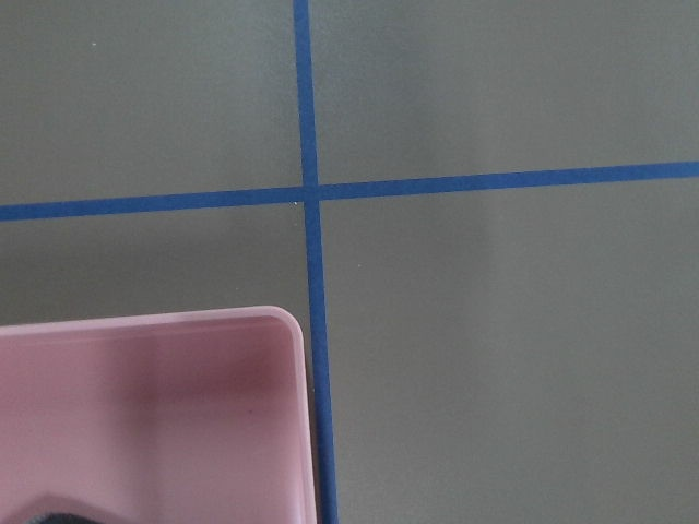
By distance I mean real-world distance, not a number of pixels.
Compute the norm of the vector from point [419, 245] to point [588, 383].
13.8 centimetres.
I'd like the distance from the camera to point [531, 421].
31.8 centimetres.
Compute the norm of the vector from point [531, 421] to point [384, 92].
23.3 centimetres.
